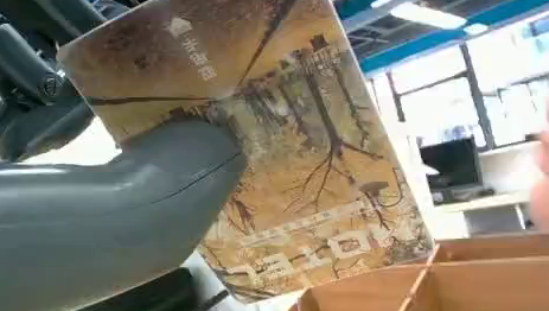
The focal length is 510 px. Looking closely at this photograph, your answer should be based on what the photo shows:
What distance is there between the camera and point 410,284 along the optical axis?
347 millimetres

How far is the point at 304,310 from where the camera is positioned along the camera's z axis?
1.286 ft

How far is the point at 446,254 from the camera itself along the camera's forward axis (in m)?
0.34

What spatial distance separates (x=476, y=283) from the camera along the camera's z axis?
1.037 feet

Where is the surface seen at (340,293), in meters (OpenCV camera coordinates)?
(0.046, 0.101, 0.384)

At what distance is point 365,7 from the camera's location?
3634 mm

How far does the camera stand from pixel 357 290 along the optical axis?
37.4cm

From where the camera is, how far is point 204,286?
80.8cm

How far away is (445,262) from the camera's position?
32.7 cm

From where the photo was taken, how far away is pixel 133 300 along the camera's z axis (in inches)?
29.40
